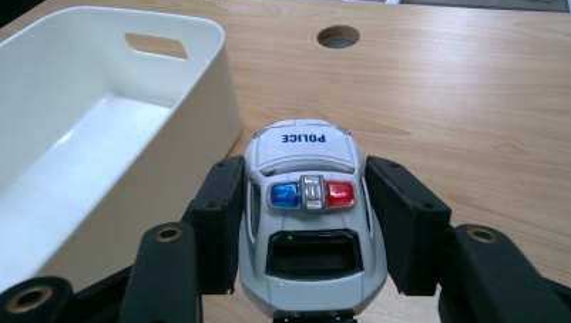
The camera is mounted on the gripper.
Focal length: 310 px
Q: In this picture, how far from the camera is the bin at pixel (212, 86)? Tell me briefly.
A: Roughly 8.2 inches from the viewpoint.
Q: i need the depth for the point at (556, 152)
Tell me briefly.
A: About 9.3 inches.
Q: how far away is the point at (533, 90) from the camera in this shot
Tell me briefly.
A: About 10.9 inches.
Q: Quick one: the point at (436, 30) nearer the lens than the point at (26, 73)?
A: no
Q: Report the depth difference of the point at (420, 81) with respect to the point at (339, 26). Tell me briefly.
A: About -3.1 inches.
